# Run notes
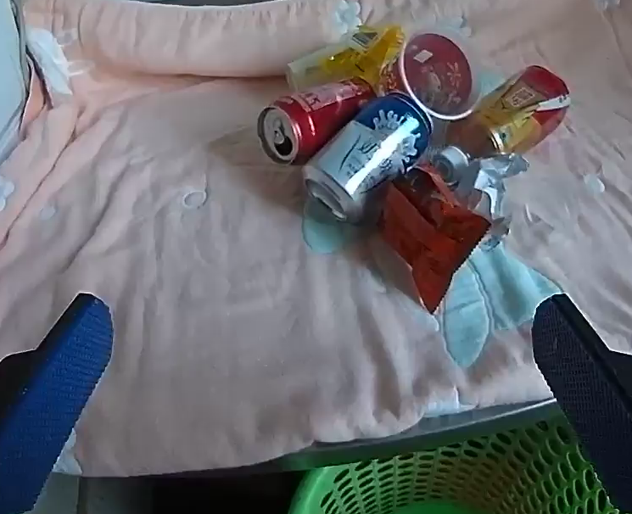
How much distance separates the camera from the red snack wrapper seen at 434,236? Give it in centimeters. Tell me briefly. About 35.8 centimeters.
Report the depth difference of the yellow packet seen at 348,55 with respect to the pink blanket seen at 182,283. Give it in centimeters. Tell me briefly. Roughly 8.1 centimeters farther from the camera.
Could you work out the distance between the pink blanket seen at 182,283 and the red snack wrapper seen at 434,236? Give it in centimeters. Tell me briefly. Roughly 19.7 centimeters in a straight line.
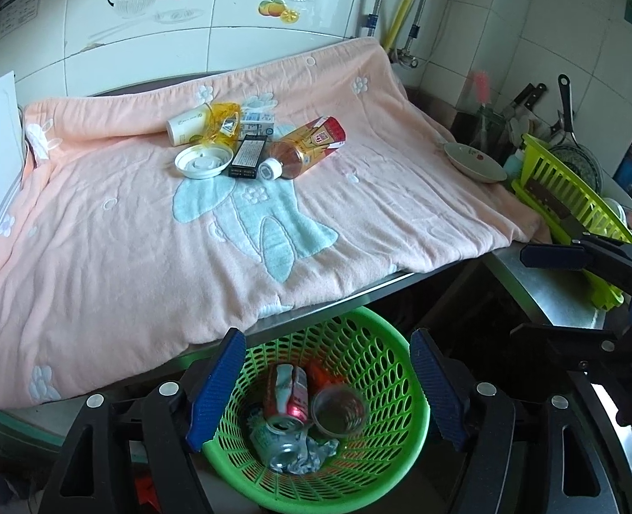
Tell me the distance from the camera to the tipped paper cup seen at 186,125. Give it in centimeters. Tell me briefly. Approximately 42.0 centimeters.
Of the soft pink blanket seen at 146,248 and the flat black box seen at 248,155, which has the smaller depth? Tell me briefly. Going with the soft pink blanket.
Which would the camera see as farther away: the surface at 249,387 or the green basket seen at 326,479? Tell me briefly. The surface at 249,387 is deeper.
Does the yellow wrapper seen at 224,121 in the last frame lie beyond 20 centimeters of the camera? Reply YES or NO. YES
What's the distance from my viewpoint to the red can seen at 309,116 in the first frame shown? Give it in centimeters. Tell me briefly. Depth: 43.0 centimeters.
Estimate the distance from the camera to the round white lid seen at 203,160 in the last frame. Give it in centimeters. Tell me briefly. 41.1 centimeters.
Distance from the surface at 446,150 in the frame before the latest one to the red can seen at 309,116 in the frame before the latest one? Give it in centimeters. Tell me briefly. Around 12.3 centimeters.
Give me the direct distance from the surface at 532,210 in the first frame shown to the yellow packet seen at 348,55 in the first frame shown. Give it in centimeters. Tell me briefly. That's roughly 23.3 centimeters.
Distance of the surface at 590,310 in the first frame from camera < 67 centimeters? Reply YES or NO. YES
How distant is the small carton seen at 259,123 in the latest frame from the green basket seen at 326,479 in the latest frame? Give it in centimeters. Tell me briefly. The distance is about 60.3 centimeters.
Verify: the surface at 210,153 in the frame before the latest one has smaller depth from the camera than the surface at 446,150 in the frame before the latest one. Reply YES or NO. NO
